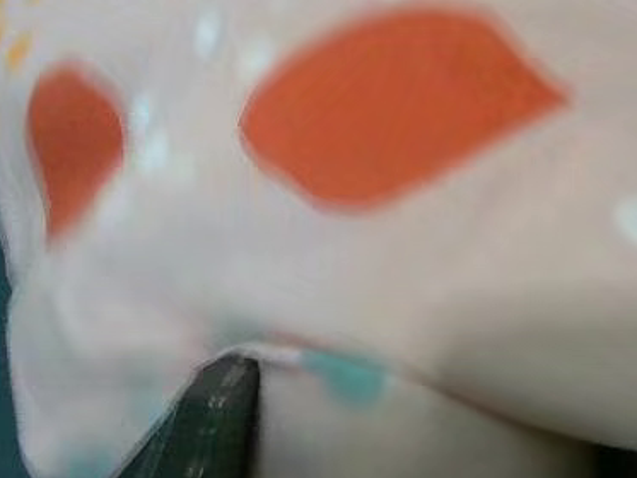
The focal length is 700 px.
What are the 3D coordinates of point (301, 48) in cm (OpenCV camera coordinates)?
(-0.3, -3.4, 12.7)

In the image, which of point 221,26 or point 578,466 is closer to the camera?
point 578,466

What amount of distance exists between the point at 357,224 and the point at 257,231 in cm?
1.9

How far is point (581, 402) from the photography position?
7.4 cm

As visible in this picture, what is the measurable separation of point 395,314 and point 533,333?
19 millimetres

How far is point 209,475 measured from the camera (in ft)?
0.26

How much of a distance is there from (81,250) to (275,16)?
0.06m

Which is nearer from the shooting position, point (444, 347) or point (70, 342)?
point (444, 347)

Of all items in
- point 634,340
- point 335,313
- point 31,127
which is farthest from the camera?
point 31,127

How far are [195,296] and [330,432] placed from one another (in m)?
0.04

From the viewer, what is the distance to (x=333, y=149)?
0.11 meters

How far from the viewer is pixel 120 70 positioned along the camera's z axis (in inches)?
6.57

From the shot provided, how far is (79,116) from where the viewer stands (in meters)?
0.17

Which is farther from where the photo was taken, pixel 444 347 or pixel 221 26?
pixel 221 26

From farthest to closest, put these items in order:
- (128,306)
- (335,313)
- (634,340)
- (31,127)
(31,127), (128,306), (335,313), (634,340)

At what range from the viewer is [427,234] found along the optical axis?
0.301 ft

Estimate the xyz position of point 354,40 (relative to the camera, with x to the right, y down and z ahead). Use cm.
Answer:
(0.6, -3.4, 12.0)

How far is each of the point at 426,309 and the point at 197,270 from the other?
0.144ft

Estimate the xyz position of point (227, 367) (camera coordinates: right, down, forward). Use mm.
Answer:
(-12, 17, 95)

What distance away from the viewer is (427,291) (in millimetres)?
87

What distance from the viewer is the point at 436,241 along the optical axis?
0.296 ft

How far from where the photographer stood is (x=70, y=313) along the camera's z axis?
0.14 m
